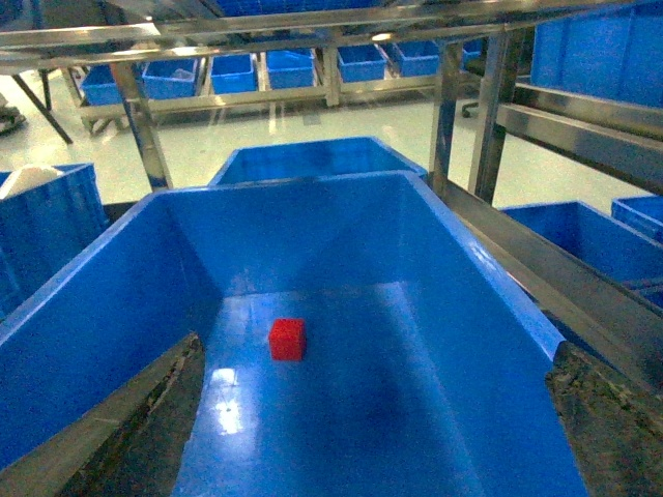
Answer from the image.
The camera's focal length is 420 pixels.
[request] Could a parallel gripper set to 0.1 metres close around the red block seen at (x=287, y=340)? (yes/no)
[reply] Yes.
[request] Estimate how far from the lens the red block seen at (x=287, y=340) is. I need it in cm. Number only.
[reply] 47.4
